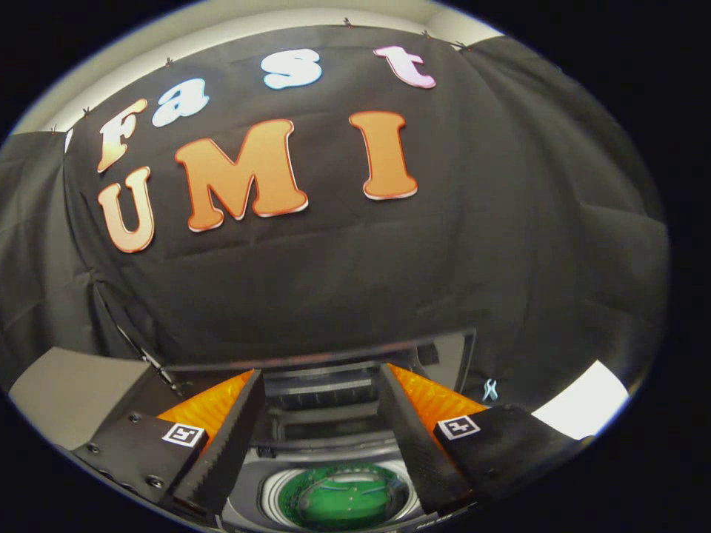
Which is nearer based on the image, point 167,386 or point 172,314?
point 167,386

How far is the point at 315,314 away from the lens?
0.742m

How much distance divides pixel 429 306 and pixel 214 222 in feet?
2.522

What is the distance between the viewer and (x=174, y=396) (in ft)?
0.709

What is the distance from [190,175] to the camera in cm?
52.9

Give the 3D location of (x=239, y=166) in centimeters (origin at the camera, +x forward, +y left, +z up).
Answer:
(55.8, 31.5, 33.1)

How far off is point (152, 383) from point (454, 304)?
2.961 ft

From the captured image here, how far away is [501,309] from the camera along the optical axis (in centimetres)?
87.1

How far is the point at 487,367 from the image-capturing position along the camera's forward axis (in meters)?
0.973

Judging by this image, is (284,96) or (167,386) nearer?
(167,386)

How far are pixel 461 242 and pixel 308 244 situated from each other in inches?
19.91

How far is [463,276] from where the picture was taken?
0.793 metres

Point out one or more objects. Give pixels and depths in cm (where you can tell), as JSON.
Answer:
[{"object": "small pale clip", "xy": [489, 390], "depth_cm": 98.3}, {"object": "small square marker tag", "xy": [184, 434]}, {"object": "washing machine", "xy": [252, 511]}]

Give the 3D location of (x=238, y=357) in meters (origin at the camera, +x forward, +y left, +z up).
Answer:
(0.764, 0.434, -0.404)

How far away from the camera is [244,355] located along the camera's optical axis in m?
0.764

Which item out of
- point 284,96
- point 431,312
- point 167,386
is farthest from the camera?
point 431,312

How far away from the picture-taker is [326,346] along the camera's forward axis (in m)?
0.787

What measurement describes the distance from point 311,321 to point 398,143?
703mm
